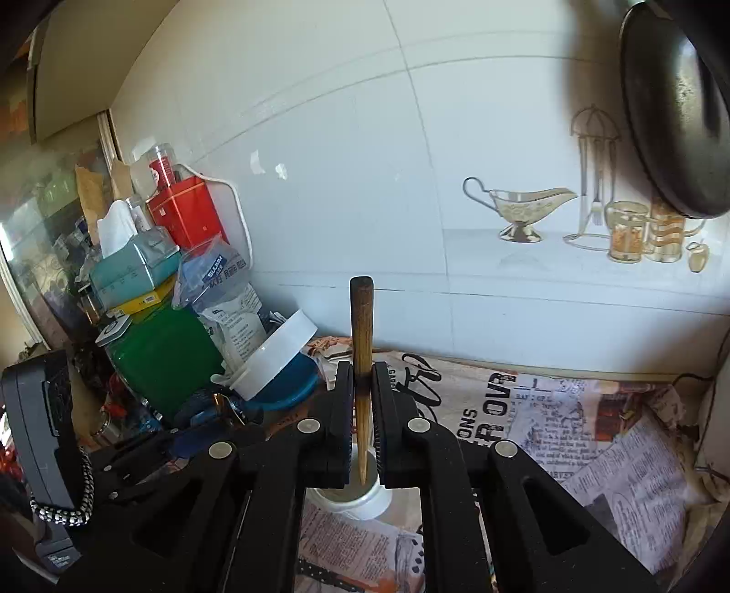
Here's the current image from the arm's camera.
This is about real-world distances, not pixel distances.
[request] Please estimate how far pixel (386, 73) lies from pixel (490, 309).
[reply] 325 millimeters
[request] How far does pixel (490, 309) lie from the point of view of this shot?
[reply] 355 millimeters
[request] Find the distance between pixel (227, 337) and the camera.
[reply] 394 millimeters
